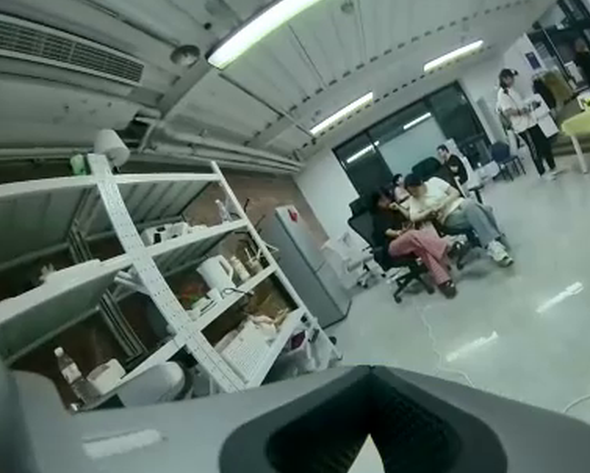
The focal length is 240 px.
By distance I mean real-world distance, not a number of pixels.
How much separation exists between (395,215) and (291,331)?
4.713 feet

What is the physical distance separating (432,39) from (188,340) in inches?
167.91

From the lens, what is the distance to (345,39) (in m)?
2.288

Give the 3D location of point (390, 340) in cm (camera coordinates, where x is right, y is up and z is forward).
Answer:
(69.3, -80.4, 159.3)

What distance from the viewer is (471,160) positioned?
340.7cm

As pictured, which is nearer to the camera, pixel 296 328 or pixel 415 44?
pixel 296 328

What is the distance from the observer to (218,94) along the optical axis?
7.926 feet

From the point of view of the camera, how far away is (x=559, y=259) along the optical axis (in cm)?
93.7

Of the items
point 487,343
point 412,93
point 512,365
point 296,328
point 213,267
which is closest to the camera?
point 512,365

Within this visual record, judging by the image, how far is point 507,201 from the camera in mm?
2402

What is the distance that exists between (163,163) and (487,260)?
3.239 m

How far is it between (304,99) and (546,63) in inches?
177.81

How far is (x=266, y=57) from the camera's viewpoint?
218.6cm

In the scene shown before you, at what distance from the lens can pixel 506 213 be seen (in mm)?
2116

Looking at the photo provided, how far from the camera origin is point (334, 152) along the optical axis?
14.739 feet

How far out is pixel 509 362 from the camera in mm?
712

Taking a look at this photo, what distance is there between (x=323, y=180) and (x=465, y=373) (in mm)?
4261

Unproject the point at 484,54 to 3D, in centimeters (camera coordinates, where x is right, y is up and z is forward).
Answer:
(310.7, 350.8, 280.6)

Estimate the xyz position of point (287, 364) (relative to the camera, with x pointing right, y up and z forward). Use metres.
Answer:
(-0.085, -0.815, 1.443)

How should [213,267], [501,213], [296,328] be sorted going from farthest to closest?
[501,213], [296,328], [213,267]

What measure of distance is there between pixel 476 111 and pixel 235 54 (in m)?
4.056

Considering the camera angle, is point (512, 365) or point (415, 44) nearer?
point (512, 365)

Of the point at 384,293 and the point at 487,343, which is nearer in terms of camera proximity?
the point at 487,343
